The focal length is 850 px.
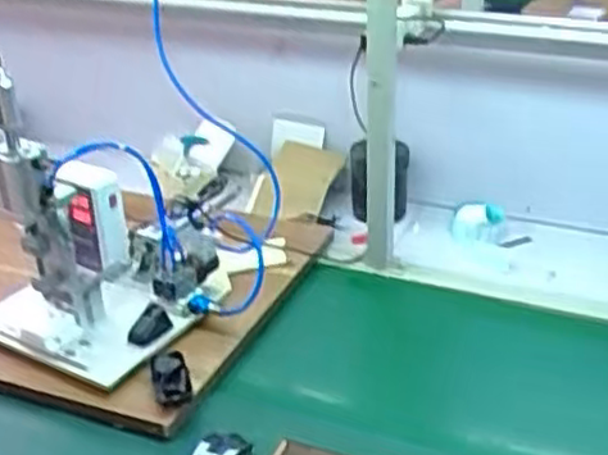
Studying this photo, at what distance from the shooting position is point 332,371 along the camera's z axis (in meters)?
1.427

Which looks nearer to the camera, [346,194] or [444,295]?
[444,295]

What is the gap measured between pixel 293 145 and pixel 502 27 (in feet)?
1.689

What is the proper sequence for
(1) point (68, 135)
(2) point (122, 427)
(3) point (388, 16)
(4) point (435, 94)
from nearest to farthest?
(2) point (122, 427)
(3) point (388, 16)
(4) point (435, 94)
(1) point (68, 135)

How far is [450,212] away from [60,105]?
0.886 metres

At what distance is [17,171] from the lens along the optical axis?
1.155 metres

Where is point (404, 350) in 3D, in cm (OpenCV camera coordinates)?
(17.0, 20.8, 143.4)

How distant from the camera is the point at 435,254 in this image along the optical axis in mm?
1655

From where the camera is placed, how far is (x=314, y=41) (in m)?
1.639

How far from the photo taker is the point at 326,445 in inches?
45.94

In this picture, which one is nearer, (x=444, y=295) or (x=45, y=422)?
(x=45, y=422)

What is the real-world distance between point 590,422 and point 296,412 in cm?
45.3

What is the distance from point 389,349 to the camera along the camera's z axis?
143.9cm

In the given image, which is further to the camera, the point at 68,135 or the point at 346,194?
the point at 68,135

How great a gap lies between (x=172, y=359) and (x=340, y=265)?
398 mm

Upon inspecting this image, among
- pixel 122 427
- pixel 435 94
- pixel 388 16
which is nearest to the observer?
pixel 122 427

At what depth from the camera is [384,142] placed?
5.099 feet

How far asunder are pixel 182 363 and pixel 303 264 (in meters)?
0.372

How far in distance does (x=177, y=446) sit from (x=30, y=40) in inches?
41.68

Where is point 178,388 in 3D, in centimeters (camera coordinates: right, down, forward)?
(-17.8, 23.1, 122.4)

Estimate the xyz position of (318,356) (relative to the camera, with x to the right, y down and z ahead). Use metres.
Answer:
(0.025, 0.219, 1.441)

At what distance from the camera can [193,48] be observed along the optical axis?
188.0 cm

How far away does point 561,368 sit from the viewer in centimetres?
135.2
